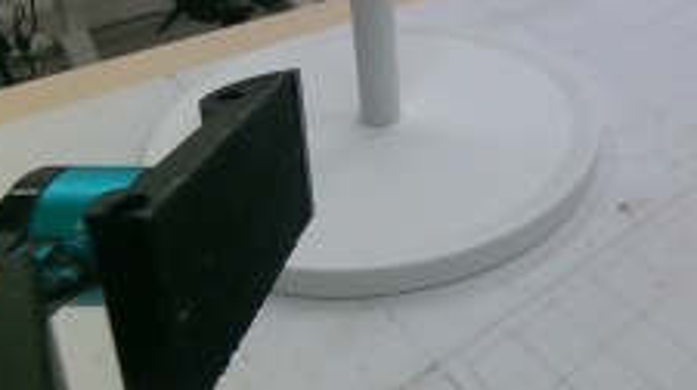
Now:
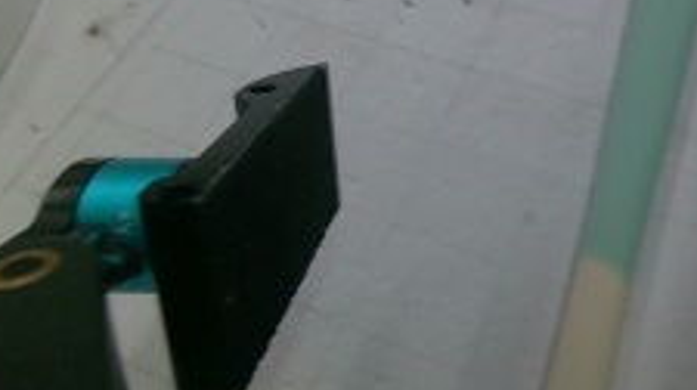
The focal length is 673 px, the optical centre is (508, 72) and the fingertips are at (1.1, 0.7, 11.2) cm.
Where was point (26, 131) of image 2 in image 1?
[585, 246]
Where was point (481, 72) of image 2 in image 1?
out of view
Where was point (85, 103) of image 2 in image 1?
[618, 242]
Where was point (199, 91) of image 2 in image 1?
[682, 259]
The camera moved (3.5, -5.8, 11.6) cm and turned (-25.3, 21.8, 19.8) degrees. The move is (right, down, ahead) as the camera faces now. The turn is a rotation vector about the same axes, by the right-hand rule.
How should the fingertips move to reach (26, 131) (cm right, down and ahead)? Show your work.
In image 1: (585, 246)
Lens distortion: small
Without the rotation = (585, 246) rotated by (25.3, -21.8, -19.8) degrees = (329, -45)
Disparity in x = 329 - 26 = 303 px
Pixels from centre = 329 - 508 = -179 px
Depth = (focal length × move right - pixels from centre × move ahead) / disparity = (673 × 3.5 - (-179) × 11.6) / 303 = (2355.5 - (-2076.4)) / 303 = 4431.9 / 303 = 14.6 cm
Right of the camera ≈ -10.6 cm
Down from the camera ≈ 1.3 cm
Offset = (right, down, depth) - fingertips = (-10.6, 1.3, 14.6) - (1.1, 0.7, 11.2) = (-11.7, 0.6, 3.4) cm
Would the fingertips close on that exact spot? no
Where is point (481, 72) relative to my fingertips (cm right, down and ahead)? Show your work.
In image 1: out of view, so can't triangulate
Depth ≈ 15.0 cm
Right of the camera = (x - centre x) × depth / focal length = (481 - 508) × 15.0 / 673 = -0.6 cm
Down from the camera = (y - centre y) × depth / focal length = (72 - 72) × 15.0 / 673 = 0.0 cm
Offset = (right, down, depth) - fingertips = (-0.6, 0.0, 15.0) - (1.1, 0.7, 11.2) = (-1.7, -0.7, 3.8) cm
Would the fingertips close on that exact spot? no
